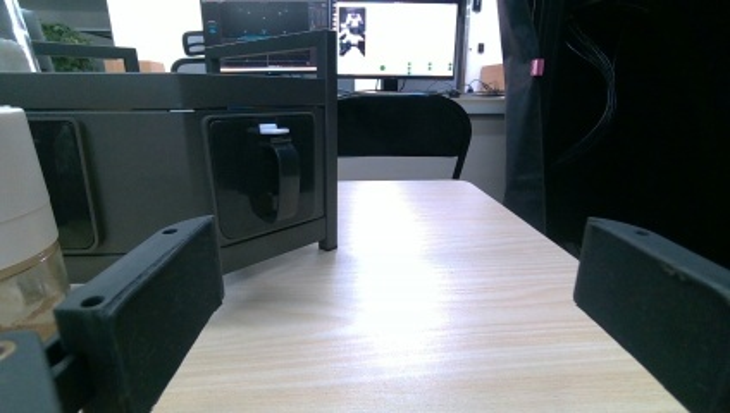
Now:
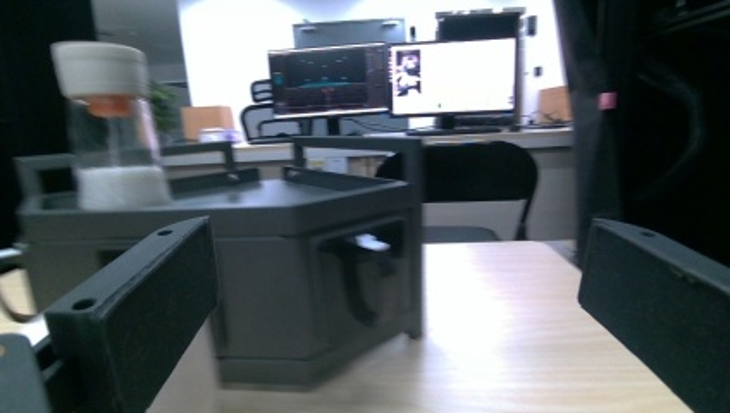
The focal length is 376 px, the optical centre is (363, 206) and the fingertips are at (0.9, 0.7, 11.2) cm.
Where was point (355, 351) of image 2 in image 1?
[259, 255]
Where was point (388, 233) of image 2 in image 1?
[295, 128]
